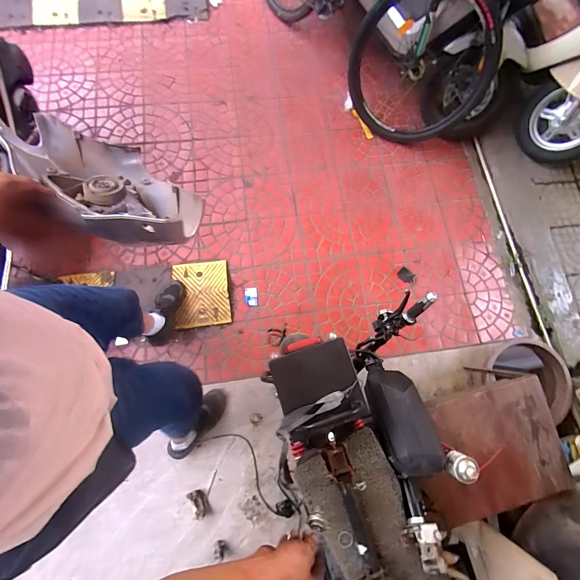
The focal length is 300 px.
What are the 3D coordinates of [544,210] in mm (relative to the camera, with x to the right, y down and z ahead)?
(1286, -399, 1529)

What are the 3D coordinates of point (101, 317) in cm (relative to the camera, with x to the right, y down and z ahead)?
(-44.9, 6.6, 72.0)

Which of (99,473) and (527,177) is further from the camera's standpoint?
(527,177)

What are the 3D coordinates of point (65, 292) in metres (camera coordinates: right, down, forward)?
(-0.486, 0.005, 0.657)

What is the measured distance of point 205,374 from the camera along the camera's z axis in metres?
1.284

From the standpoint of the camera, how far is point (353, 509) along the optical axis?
72.2 centimetres

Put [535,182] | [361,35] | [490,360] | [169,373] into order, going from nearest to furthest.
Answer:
[169,373], [490,360], [361,35], [535,182]

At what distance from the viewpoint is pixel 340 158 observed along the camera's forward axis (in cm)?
162.5

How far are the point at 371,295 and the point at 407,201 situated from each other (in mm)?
580

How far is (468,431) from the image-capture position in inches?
37.97

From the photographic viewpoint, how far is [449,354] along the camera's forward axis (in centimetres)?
136.6

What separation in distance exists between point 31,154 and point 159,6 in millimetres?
1831

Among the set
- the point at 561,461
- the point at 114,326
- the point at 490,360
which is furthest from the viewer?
the point at 490,360

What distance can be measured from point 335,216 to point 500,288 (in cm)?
87.5

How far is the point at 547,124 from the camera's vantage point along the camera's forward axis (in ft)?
4.931

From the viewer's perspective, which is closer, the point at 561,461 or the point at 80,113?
the point at 561,461

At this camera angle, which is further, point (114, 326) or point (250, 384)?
point (250, 384)

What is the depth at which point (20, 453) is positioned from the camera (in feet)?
0.941

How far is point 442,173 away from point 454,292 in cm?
65.5

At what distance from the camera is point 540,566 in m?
0.885

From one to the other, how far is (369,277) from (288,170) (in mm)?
710

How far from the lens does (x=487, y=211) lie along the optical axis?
1.573m

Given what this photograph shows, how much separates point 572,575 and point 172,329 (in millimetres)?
1519
